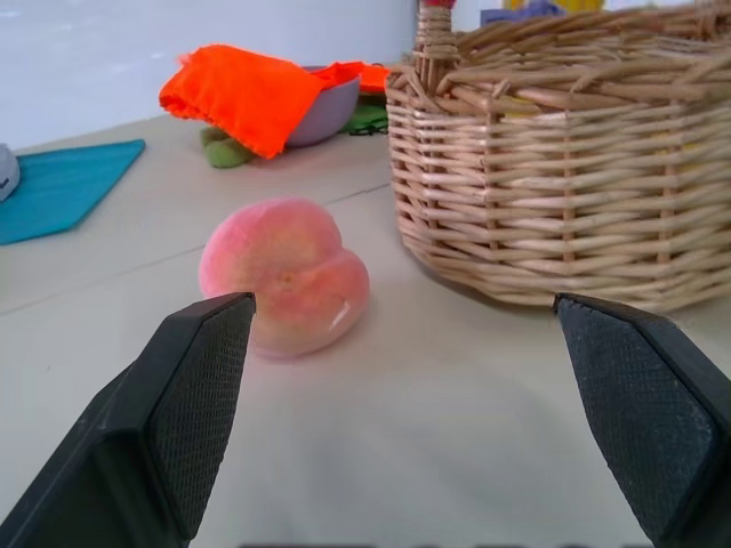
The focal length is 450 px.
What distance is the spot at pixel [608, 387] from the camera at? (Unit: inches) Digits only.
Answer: 3.2
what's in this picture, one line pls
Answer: An open black gripper faces a peach on a pale table, with a wicker basket to the right and an orange cloth over a bowl behind.
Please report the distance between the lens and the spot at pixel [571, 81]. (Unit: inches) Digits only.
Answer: 6.3
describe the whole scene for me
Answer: A pink peach sits on a light-coloured table between the open black jaws of a gripper, with nothing held yet. A wicker basket stands on the right. Further back there's a bright orange cloth draped over a purple-grey bowl, a green item beside it, and a flat teal item on the left.
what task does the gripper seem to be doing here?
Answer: Probably reaching to pick up the peach
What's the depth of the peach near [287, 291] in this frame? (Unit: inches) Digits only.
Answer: 7.6
